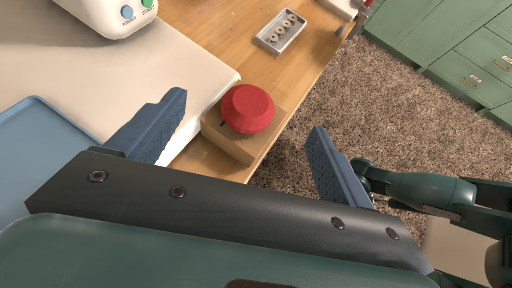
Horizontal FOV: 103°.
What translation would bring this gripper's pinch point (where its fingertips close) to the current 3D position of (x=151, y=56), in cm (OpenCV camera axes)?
(-14.6, -10.8, 14.4)

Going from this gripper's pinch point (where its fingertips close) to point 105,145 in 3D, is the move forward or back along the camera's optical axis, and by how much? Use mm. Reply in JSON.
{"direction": "back", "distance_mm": 72}

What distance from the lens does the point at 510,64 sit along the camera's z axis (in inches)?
54.56

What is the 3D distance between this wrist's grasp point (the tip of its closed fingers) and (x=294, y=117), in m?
1.18

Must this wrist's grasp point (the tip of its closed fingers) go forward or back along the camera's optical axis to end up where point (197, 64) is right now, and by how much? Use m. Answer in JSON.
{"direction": "forward", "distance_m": 0.156}

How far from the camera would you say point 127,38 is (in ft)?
0.98

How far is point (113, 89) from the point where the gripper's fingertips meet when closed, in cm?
21.8

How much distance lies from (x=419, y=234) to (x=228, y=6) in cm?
149.1

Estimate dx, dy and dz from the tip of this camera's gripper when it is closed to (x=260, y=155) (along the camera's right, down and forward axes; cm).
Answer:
(1.1, 3.6, 17.1)

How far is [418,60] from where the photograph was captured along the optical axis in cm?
165.3

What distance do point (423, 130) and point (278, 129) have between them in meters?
1.67

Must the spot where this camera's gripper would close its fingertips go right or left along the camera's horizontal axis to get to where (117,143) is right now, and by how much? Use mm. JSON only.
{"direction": "left", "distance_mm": 51}

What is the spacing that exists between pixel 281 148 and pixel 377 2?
135.1 centimetres

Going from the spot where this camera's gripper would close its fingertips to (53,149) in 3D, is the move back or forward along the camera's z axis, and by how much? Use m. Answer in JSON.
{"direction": "forward", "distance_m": 0.069}

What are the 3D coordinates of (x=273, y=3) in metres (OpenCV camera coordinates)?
(0.040, -0.324, 0.473)

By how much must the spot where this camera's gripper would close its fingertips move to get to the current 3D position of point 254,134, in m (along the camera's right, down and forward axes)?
(0.002, 0.005, 0.126)

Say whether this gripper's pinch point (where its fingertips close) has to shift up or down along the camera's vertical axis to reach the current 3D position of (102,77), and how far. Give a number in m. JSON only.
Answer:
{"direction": "up", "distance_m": 0.069}

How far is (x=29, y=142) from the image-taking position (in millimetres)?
218

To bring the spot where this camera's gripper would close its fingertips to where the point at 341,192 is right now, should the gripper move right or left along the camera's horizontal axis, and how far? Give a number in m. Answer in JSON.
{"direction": "right", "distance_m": 0.047}

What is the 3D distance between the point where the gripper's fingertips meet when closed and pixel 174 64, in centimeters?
21.1
